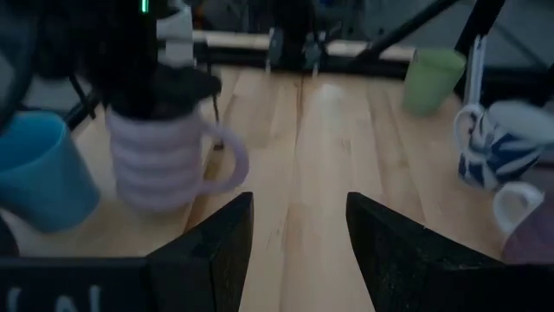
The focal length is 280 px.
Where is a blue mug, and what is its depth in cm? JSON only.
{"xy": [48, 191], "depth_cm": 26.0}
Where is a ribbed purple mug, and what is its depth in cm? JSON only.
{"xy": [154, 146], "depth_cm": 23.8}
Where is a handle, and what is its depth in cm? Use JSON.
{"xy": [522, 189], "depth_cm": 31.1}
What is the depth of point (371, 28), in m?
3.354
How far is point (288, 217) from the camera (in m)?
0.375
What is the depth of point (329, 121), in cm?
52.8
